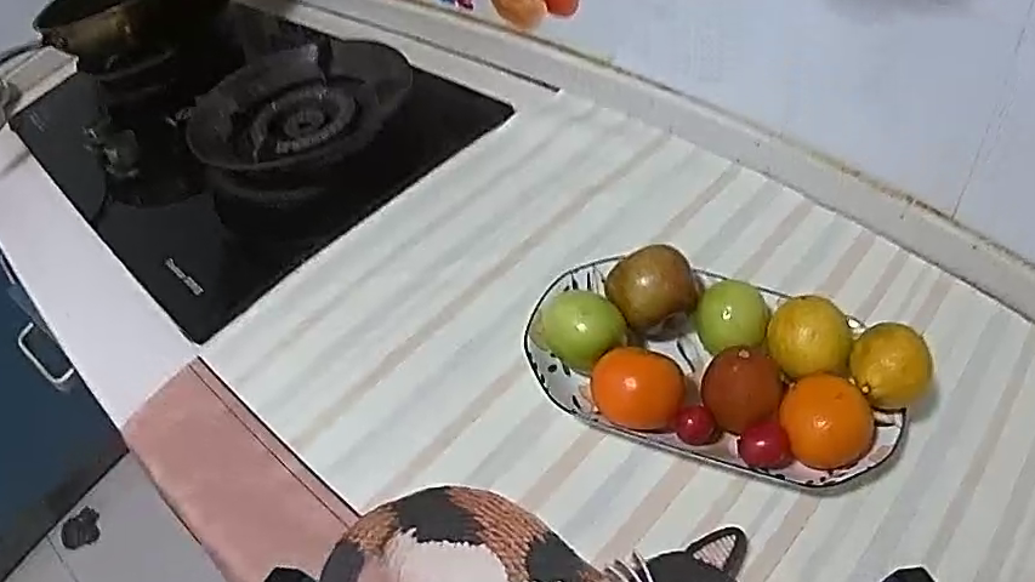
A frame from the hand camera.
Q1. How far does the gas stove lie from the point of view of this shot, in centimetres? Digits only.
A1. 65.1

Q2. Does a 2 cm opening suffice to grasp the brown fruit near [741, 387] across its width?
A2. No.

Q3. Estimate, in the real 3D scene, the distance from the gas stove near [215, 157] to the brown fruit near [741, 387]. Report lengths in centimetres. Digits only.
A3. 55.0

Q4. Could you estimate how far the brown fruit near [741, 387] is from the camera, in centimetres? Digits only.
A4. 47.3

